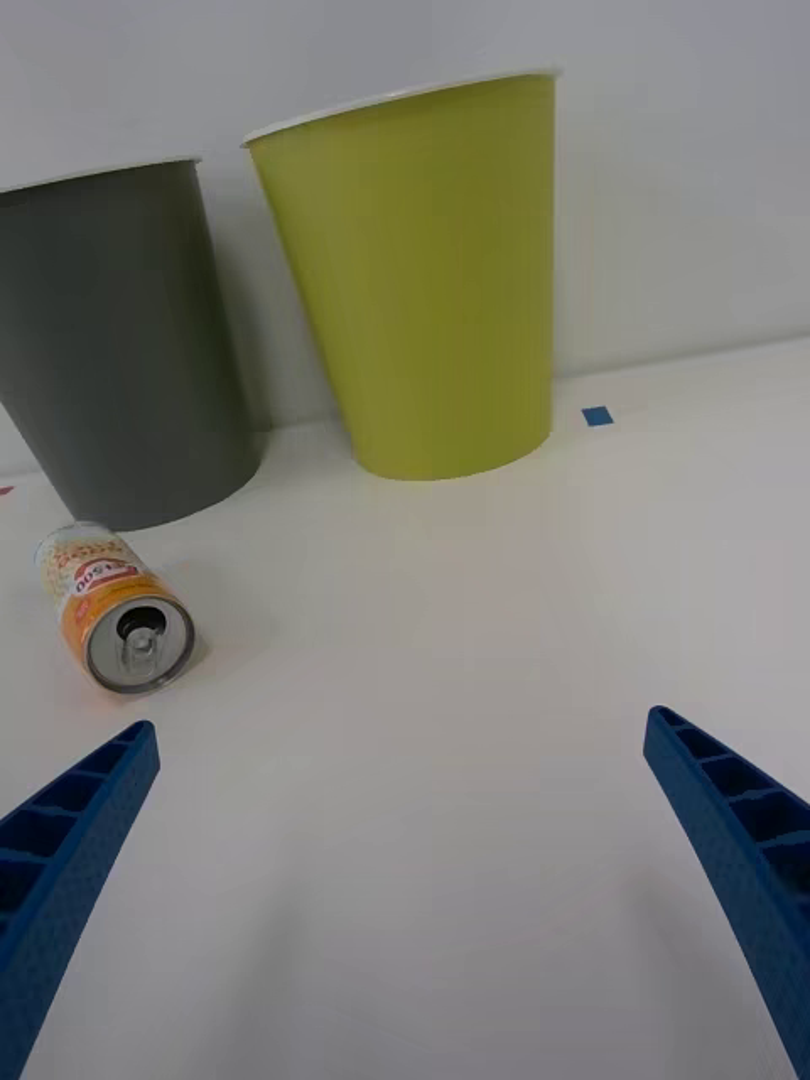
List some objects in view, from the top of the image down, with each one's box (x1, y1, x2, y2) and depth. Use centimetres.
1. yellow-green bin: [246, 71, 555, 479], 37.7 cm
2. dark gray bin: [0, 159, 258, 530], 43.4 cm
3. orange soda can: [35, 523, 196, 694], 30.6 cm

